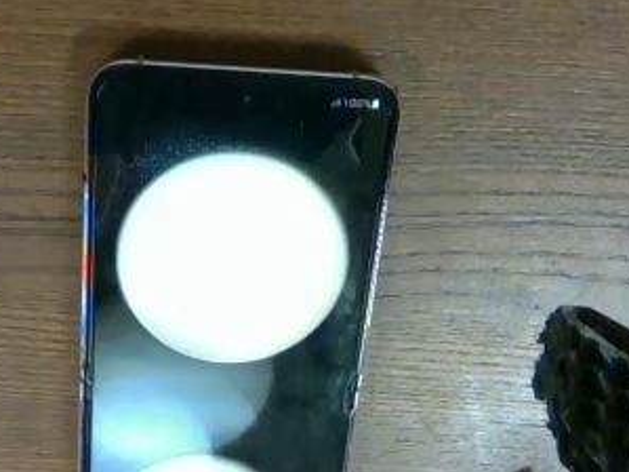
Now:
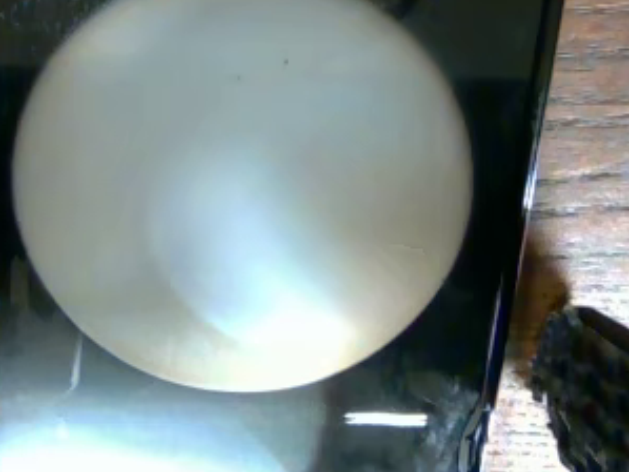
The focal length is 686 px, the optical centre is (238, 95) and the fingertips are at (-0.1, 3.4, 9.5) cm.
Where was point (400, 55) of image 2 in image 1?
[314, 195]
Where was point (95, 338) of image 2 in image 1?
[154, 334]
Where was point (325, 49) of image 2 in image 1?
[277, 191]
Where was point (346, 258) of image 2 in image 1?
[283, 294]
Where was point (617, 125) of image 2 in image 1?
[422, 227]
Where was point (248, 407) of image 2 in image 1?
[232, 371]
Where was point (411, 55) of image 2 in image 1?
[319, 195]
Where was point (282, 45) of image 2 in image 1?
[257, 189]
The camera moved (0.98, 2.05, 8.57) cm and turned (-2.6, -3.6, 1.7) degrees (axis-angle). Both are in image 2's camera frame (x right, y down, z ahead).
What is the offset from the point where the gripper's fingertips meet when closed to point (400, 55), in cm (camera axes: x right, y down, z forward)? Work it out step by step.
Same point in image 1: (314, 195)
Lens distortion: small
Corrected for the turn = (314, 195) rotated by (2.6, 3.6, -1.7) degrees = (360, 161)
Disparity in y = 161 - 55 = 106 px
Pixels from centre = 161 - 95 = 66 px
Depth = (focal length · move down - pixels from centre · move ahead) / disparity = (686 · 2.05 - 66 · 8.57) / 106 = (1406.3 - 565.62) / 106 = 840.68 / 106 = 7.9 cm
Right of the camera = (x - centre x) · depth / focal length = (400 - 238) · 7.9 / 686 = 1.9 cm
Down from the camera = (y - centre y) · depth / focal length = (55 - 95) · 7.9 / 686 = -0.5 cm
Offset = (right, down, depth) - fingertips = (1.9, -0.5, 7.9) - (-0.1, 3.4, 9.5) = (2.0, -3.9, -1.6) cm
Would the fingertips close on that exact spot? no
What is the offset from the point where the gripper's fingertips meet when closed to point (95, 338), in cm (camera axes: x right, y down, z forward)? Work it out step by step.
Same point in image 1: (154, 334)
Lens distortion: small
Corrected for the turn = (154, 334) rotated by (2.6, 3.6, -1.7) degrees = (205, 300)
Disparity in x = 205 - 95 = 110 px
Pixels from centre = 205 - 238 = -33 px
Depth = (focal length · move right - pixels from centre · move ahead) / disparity = (686 · 0.98 - (-33) · 8.57) / 110 = (672.28 - (-282.81)) / 110 = 955.09 / 110 = 8.7 cm
Right of the camera = (x - centre x) · depth / focal length = (95 - 238) · 8.7 / 686 = -1.8 cm
Down from the camera = (y - centre y) · depth / focal length = (338 - 95) · 8.7 / 686 = 3.1 cm
Offset = (right, down, depth) - fingertips = (-1.8, 3.1, 8.7) - (-0.1, 3.4, 9.5) = (-1.7, -0.3, -0.8) cm
Would the fingertips close on that exact spot? yes
